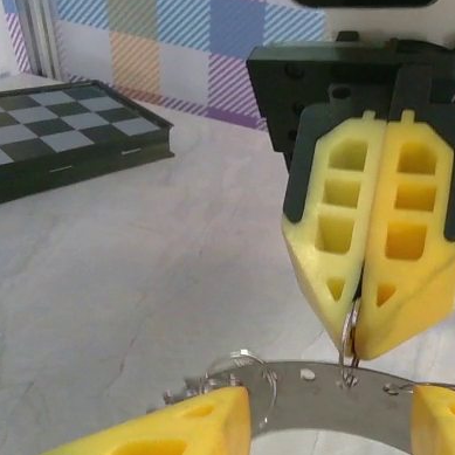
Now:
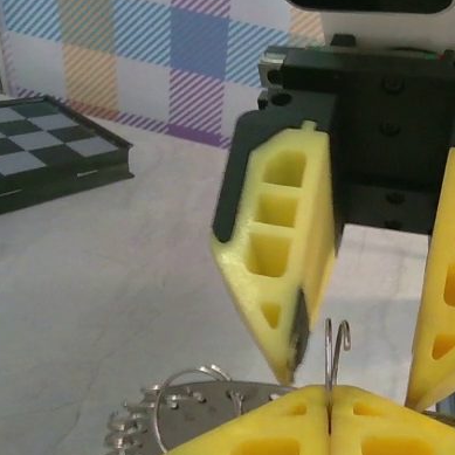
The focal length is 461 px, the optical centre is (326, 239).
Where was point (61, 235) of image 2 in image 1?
[107, 208]
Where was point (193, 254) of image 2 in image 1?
[229, 227]
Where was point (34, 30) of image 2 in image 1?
[84, 19]
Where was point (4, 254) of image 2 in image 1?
[57, 224]
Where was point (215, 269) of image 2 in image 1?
[249, 242]
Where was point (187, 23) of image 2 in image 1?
[226, 9]
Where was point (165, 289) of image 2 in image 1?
[202, 259]
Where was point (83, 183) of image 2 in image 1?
[128, 160]
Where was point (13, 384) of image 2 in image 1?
[65, 337]
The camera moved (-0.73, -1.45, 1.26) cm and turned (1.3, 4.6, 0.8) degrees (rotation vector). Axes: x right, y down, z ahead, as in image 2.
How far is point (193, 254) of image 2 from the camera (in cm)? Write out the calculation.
In image 1: (229, 227)
Lens distortion: small
Without the rotation = (229, 227) rotated by (-1.3, -4.6, -0.8) degrees = (190, 239)
Shift in y = 239 - 254 = -15 px
Pixels from centre = 239 - 239 = 0 px
Depth = (focal length · move down - pixels from centre · move ahead) / shift = (461 · (-1.45) - 0 · 1.26) / (-15) = (-668.45 - 0) / (-15) = -668.45 / (-15) = 44.6 cm
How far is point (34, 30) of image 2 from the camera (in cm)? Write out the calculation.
In image 1: (84, 19)
Lens distortion: too large to triangulate
Estimated depth ≈ 70.3 cm
